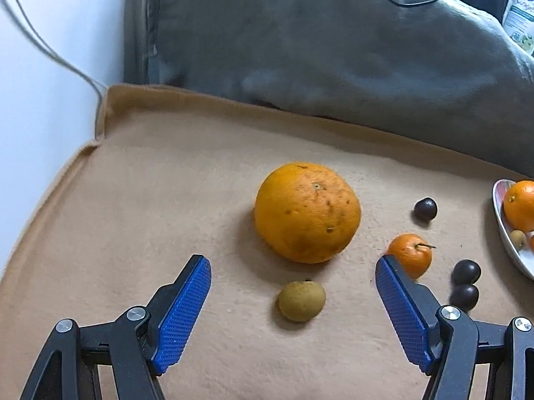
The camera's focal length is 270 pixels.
The width of the large orange is 70 mm.
Between the grey blanket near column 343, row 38 and the large orange, the object deeper in the scene is the grey blanket.
Of the mandarin and the small yellow-brown fruit, the shallower in depth is the small yellow-brown fruit.
